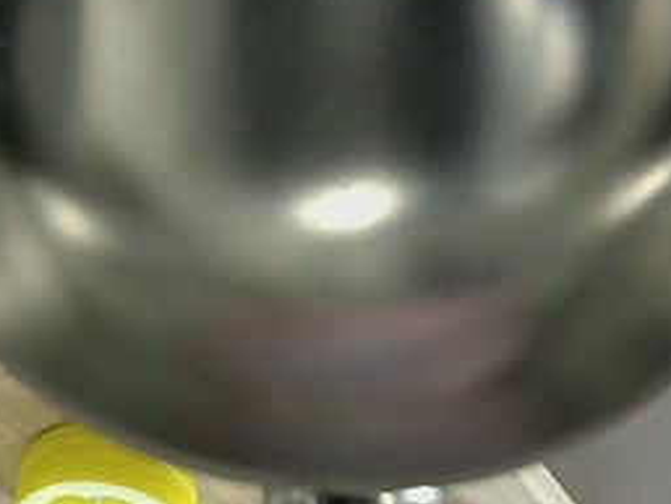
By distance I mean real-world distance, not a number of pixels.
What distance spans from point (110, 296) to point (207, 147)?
0.054ft

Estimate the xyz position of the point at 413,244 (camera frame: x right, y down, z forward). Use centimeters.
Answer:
(0.7, -0.1, 11.0)

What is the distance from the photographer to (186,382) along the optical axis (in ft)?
0.361

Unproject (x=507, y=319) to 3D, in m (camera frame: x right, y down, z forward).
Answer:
(0.015, 0.006, 0.110)

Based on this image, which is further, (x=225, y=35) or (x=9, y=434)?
(x=9, y=434)

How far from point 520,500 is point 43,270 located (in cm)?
31.1

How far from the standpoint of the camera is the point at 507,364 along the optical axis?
110 millimetres

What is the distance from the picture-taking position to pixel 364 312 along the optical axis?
10.9 cm

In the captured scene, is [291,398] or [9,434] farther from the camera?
[9,434]

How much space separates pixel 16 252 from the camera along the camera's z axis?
11.2cm

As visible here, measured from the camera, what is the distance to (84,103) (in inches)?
4.46

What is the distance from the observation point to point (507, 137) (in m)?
0.114

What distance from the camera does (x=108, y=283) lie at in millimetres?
111

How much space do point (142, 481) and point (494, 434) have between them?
27.1 cm

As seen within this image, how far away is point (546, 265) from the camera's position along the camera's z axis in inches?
4.37

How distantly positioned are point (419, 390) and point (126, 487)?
26.9 cm

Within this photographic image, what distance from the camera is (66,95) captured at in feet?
0.372

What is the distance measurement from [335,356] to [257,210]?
0.050ft

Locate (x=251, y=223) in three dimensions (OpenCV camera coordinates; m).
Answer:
(-0.008, -0.003, 0.110)

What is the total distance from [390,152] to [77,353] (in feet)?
0.113
